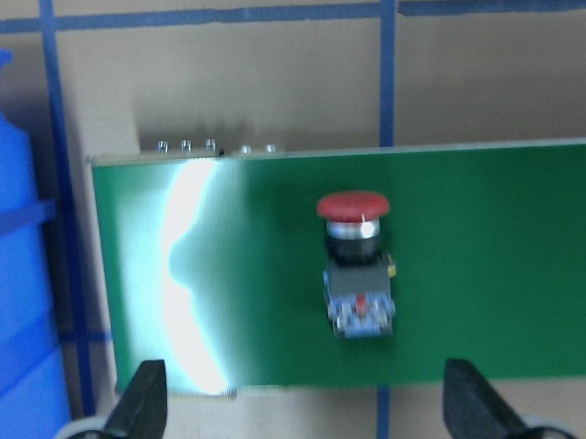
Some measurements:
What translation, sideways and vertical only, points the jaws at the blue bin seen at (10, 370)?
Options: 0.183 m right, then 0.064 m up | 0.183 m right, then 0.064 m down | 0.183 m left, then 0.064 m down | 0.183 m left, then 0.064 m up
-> 0.183 m left, then 0.064 m down
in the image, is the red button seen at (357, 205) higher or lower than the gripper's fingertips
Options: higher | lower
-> higher
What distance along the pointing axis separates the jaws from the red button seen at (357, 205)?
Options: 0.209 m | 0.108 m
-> 0.108 m
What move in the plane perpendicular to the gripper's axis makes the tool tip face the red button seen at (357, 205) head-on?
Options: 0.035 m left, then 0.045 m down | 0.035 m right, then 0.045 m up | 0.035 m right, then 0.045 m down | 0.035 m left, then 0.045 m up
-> 0.035 m right, then 0.045 m up
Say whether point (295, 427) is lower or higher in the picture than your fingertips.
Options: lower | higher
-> lower
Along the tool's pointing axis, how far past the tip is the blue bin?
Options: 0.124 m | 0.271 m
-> 0.124 m
